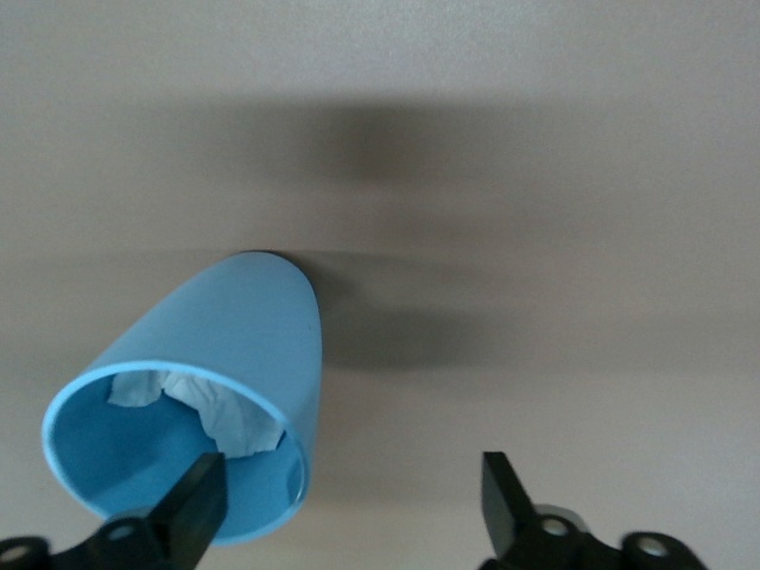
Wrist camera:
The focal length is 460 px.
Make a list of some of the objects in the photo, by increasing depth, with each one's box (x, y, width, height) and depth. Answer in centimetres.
- blue plastic cup: [43, 252, 279, 292]; 14.8 cm
- white crumpled tissue: [107, 370, 177, 88]; 18.4 cm

